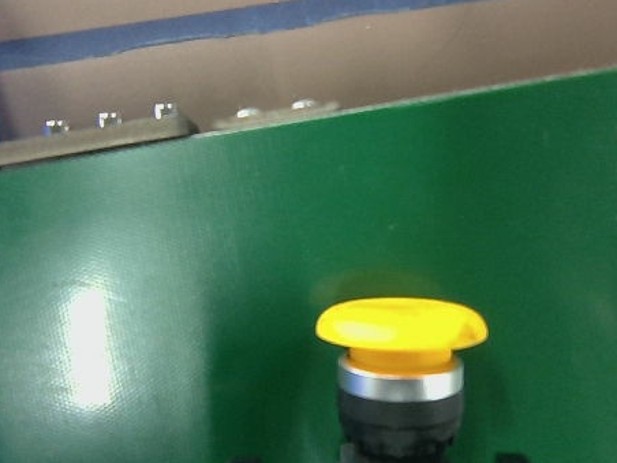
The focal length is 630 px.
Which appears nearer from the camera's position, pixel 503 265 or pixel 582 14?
pixel 503 265

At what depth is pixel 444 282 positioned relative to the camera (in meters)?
0.161

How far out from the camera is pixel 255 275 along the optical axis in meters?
0.160

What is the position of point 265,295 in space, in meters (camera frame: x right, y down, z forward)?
(-0.011, 0.016, 0.160)

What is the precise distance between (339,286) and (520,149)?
0.058m

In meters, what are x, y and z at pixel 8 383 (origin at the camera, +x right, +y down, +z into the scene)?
(-0.075, 0.038, 0.159)

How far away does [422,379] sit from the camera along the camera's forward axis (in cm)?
14.0

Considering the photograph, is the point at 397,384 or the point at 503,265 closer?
the point at 397,384

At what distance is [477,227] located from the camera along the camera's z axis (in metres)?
0.161

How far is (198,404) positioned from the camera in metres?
0.161

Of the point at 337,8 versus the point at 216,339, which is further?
the point at 337,8

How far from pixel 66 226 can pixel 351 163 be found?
0.073m

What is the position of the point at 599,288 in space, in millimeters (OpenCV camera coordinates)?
(76, 15, 163)

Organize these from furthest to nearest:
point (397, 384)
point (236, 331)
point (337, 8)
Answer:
point (337, 8)
point (236, 331)
point (397, 384)

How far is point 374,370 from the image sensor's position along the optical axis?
14.3 cm

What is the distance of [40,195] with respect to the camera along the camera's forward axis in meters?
0.158

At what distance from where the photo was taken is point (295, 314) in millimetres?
161

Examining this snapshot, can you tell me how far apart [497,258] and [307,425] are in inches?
2.56

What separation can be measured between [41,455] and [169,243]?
0.207 ft

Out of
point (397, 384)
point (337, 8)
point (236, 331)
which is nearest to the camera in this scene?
point (397, 384)

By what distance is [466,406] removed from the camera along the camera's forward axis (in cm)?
16.2

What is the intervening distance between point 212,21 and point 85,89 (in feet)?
0.167
